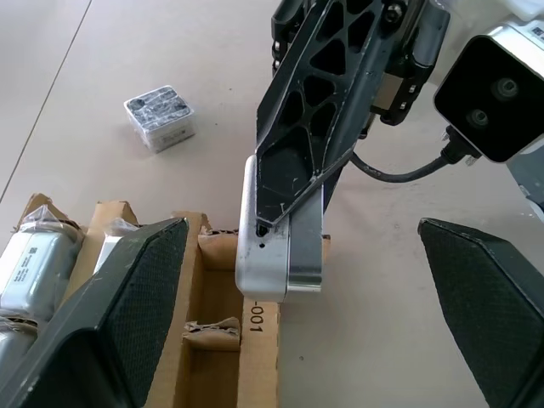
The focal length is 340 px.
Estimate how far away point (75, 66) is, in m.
0.301
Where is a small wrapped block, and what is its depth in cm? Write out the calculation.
Location: (159, 116)
Edge pixels: (150, 91), (175, 144)
Apparent size = sqrt((175 - 150)^2 + (144 - 91)^2) = 59 px
True size ≈ 4.6 cm
Depth = focal length * true size / apparent size = 340 * 4.6 / 59 = 26.5 cm
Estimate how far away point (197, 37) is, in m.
0.337
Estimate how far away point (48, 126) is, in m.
0.260
